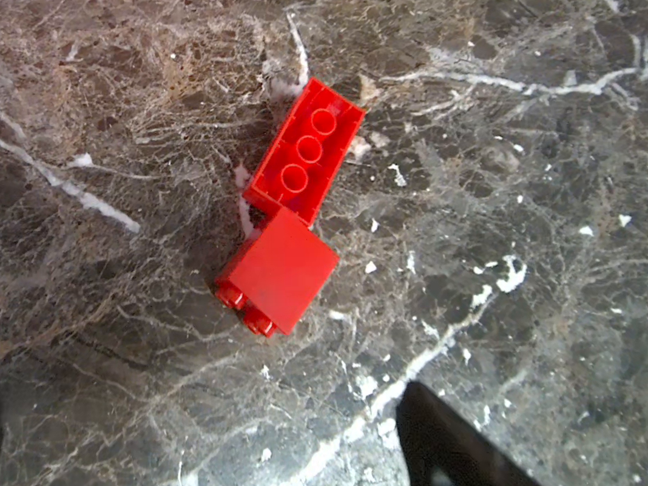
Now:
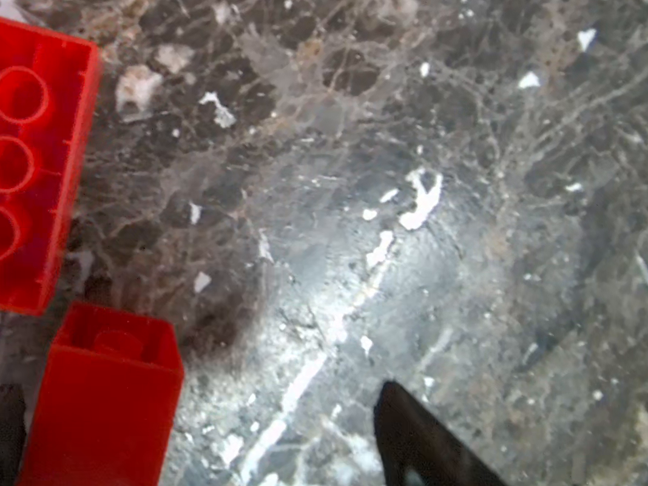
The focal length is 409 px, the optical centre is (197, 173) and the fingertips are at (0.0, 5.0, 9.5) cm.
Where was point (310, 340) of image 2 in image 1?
[430, 335]
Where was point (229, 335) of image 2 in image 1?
[381, 308]
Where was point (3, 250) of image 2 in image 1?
[298, 188]
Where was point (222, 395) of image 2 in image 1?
[370, 345]
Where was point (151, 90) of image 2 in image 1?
[364, 151]
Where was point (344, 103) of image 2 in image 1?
[470, 199]
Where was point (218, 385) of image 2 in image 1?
[369, 337]
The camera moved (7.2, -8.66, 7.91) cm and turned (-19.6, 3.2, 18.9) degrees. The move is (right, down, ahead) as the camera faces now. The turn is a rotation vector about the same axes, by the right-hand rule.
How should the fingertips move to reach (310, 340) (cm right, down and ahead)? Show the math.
Same point in image 1: (430, 335)
Lens distortion: small
With the camera's turn undone = (430, 335) rotated by (19.6, -3.2, -18.9) degrees = (407, 114)
Parallax in y = 114 - 340 = -226 px
Pixels from centre = 114 - 173 = -59 px
Depth = (focal length * move down - pixels from centre * move ahead) / parallax = (409 * (-8.66) - (-59) * 7.91) / (-226) = (-3541.94 - (-466.69)) / (-226) = -3075.25 / (-226) = 13.6 cm
Right of the camera: about 3.8 cm
Down from the camera: about 5.2 cm
From the fingertips = (right, down, depth) - fingertips = (3.8, 5.2, 13.6) - (0.0, 5.0, 9.5) = (3.8, 0.2, 4.1) cm
Between the fingers? no
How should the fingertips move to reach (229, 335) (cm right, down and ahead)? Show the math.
Same point in image 1: (381, 308)
Lens distortion: small
With the camera's turn undone = (381, 308) rotated by (19.6, -3.2, -18.9) degrees = (359, 105)
Parallax in y = 105 - 335 = -230 px
Pixels from centre = 105 - 173 = -68 px
Depth = (focal length * move down - pixels from centre * move ahead) / parallax = (409 * (-8.66) - (-68) * 7.91) / (-230) = (-3541.94 - (-537.88)) / (-230) = -3004.06 / (-230) = 13.1 cm
Right of the camera: about 1.0 cm
Down from the camera: about 4.8 cm
From the fingertips = (right, down, depth) - fingertips = (1.0, 4.8, 13.1) - (0.0, 5.0, 9.5) = (1.0, -0.2, 3.6) cm
Between the fingers? no
